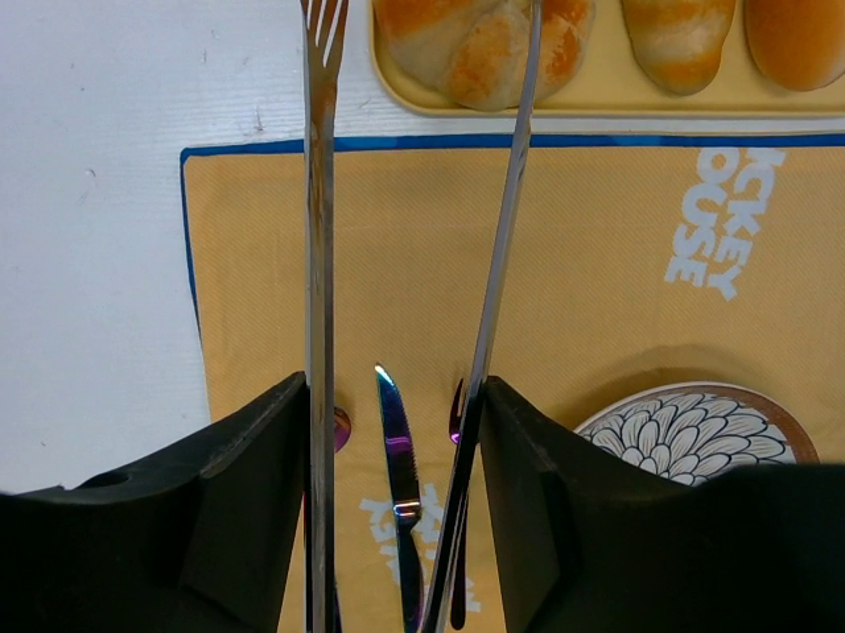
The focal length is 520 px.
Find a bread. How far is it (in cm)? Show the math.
Location: (679, 36)
Edge pixels: (633, 48), (722, 48)
Size in the image = 722 − 633 = 89 px
Physical size ≈ 4.4 cm
Distance from the camera = focal length × physical size ÷ size in the image = 520 × 4.4 ÷ 89 = 25.7 cm
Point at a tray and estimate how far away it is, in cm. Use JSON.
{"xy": [611, 86], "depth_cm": 28.8}
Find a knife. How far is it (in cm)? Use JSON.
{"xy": [394, 422], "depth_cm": 33.6}
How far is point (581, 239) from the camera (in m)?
0.31
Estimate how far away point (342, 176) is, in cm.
29.1
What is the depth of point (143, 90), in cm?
27.4
